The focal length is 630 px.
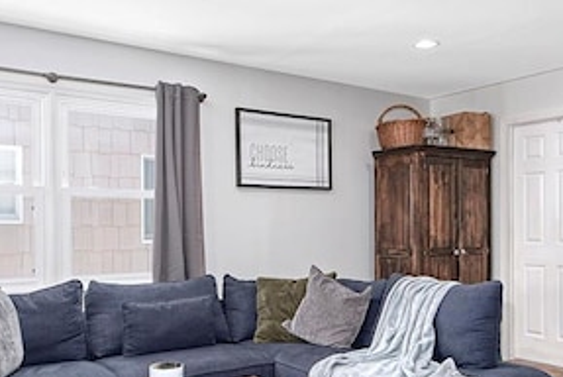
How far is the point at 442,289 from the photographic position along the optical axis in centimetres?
345

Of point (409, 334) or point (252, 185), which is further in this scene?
point (252, 185)

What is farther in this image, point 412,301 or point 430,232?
point 430,232

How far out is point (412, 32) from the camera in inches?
162

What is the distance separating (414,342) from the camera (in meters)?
3.29

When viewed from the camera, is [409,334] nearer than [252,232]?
Yes

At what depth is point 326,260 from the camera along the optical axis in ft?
17.5

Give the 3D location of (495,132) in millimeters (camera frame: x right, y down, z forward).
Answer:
(1904, -486, 5492)

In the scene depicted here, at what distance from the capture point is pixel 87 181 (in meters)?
4.38

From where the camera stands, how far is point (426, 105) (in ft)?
20.4

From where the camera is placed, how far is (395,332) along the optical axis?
138 inches

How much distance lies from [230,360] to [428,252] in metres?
2.21

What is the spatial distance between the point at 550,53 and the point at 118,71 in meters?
3.06

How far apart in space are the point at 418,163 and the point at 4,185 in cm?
303

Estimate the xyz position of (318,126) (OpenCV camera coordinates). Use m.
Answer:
(0.34, -0.51, 5.42)

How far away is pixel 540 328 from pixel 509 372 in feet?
7.65

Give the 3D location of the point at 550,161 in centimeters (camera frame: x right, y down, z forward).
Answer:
(224, -22, 508)

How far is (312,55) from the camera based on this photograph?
4750mm

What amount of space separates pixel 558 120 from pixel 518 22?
1.45 m

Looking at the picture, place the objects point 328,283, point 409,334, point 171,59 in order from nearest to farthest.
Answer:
point 409,334, point 328,283, point 171,59

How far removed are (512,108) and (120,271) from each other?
3.46 m

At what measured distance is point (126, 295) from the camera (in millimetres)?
3903

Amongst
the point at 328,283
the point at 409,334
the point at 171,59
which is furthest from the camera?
the point at 171,59
